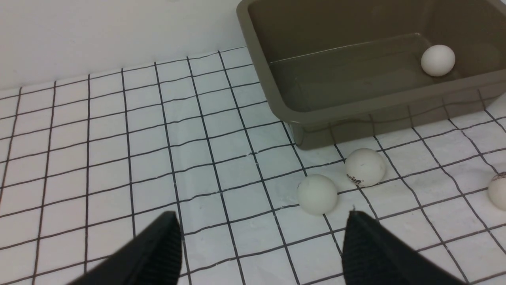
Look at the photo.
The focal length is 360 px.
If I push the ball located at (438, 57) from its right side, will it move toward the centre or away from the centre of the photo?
Toward the centre
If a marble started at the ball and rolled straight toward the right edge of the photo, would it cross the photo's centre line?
No
